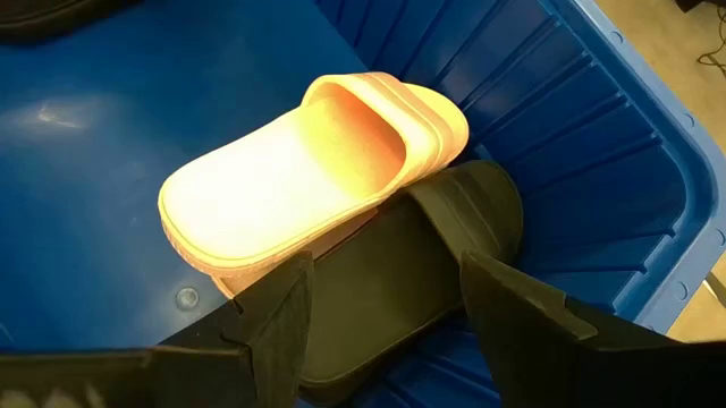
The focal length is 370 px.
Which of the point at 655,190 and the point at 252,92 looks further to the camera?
the point at 252,92

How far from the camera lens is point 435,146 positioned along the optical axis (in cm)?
26.4

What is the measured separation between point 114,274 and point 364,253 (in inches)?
8.41

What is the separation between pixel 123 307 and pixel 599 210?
14.88 inches

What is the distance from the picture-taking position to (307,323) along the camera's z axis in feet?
0.312

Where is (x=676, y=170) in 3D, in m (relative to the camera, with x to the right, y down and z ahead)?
(0.189, -0.021, 0.221)

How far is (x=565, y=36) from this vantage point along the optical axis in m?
0.229

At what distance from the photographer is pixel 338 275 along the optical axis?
0.837ft

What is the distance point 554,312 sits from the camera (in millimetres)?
69

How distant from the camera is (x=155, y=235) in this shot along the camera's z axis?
31.9 centimetres

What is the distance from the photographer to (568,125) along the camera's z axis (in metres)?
0.259

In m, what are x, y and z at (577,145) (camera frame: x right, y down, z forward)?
(0.153, -0.042, 0.263)

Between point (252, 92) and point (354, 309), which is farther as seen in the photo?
point (252, 92)

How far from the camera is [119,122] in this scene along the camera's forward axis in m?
0.335

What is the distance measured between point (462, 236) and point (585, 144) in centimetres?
10.8

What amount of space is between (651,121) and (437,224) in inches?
5.63

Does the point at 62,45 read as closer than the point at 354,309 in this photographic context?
No

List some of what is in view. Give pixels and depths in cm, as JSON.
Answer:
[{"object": "pink slide", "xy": [306, 159], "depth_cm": 25.1}]
